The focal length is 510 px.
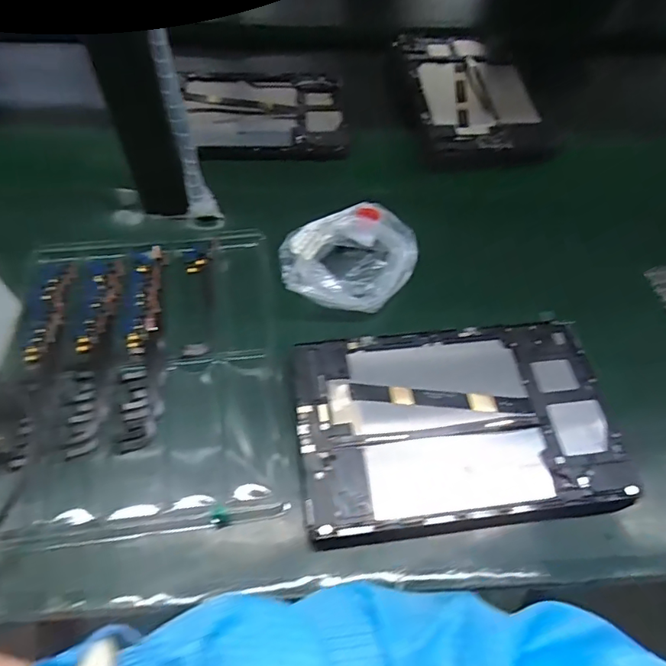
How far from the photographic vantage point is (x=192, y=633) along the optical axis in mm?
249

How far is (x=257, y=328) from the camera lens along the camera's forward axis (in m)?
0.443

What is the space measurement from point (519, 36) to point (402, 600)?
160.0 centimetres

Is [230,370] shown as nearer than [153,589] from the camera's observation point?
No

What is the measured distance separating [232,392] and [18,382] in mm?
170

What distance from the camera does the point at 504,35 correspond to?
144.6cm

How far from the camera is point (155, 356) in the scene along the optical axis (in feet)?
1.416

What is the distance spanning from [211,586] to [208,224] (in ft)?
1.092

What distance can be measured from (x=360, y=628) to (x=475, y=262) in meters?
0.588

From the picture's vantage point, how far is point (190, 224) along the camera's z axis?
514 millimetres

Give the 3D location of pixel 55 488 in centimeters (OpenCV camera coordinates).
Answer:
(-20.3, 11.4, 37.2)

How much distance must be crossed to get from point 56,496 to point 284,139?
425 millimetres

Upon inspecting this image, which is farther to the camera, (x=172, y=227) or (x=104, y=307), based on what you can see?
(x=172, y=227)

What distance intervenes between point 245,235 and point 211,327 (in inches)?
4.23

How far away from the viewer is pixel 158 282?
1.548 ft

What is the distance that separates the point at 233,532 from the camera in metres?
0.369

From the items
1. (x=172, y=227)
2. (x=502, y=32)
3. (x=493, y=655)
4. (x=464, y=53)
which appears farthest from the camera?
(x=502, y=32)

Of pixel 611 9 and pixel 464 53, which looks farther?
pixel 611 9

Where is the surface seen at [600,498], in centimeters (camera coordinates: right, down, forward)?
(19.2, 11.9, 36.6)

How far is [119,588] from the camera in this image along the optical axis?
0.346 metres

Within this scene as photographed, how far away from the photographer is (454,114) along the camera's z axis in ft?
1.982

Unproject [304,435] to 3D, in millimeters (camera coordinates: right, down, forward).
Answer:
(-21, 76, 376)

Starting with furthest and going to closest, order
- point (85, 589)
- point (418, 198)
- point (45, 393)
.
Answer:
1. point (418, 198)
2. point (45, 393)
3. point (85, 589)
